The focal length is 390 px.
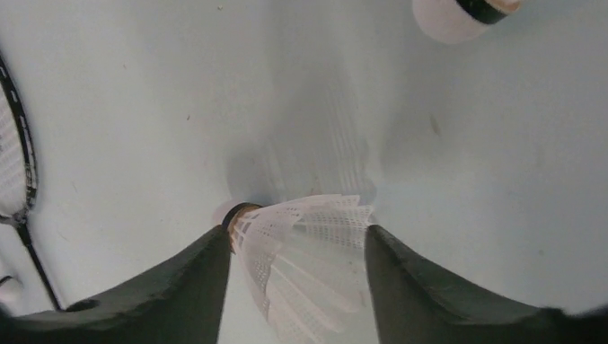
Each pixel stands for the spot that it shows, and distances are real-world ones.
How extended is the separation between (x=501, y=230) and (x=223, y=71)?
0.144 metres

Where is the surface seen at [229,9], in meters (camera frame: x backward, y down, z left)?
(-0.182, -0.076, 0.035)

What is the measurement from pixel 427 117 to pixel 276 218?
0.073 m

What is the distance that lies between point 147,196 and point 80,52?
0.103 meters

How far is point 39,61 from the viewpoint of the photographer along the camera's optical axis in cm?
28.0

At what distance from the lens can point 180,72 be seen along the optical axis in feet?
0.685

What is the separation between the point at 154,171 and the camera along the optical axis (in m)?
0.243

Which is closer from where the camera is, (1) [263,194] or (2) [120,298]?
(2) [120,298]

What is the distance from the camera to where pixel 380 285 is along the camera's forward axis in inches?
4.64

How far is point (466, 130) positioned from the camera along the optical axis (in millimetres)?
142

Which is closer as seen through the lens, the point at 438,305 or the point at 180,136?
the point at 438,305

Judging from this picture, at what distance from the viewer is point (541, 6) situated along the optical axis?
12.2cm

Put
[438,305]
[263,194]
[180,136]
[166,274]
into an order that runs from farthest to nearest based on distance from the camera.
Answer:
[180,136] → [263,194] → [166,274] → [438,305]

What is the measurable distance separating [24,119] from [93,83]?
10.5cm

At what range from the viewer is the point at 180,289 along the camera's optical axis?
0.086 meters

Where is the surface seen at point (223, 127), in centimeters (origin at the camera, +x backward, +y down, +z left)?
(-20.4, -2.3, 4.3)

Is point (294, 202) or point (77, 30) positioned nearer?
point (294, 202)

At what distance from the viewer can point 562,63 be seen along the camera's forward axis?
12.2cm

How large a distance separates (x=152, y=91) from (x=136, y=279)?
0.529 feet

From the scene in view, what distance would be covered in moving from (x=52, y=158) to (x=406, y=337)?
318 millimetres

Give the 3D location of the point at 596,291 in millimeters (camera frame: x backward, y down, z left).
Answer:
(-133, 42, -102)

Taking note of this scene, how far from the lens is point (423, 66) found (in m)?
0.144

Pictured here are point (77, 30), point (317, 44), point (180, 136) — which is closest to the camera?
point (317, 44)
